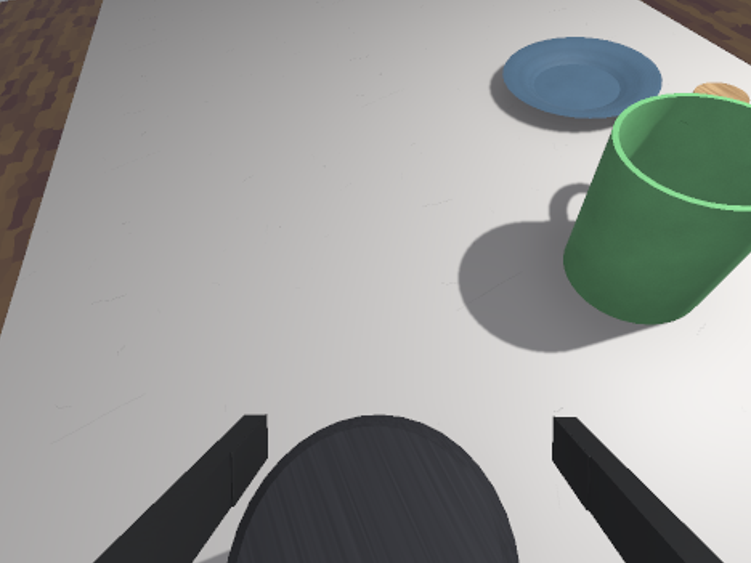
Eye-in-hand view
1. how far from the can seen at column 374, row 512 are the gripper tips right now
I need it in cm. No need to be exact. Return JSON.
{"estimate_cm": 3}
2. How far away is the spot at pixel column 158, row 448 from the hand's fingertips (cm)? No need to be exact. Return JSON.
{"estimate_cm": 18}
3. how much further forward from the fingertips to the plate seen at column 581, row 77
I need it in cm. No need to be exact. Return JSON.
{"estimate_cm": 29}
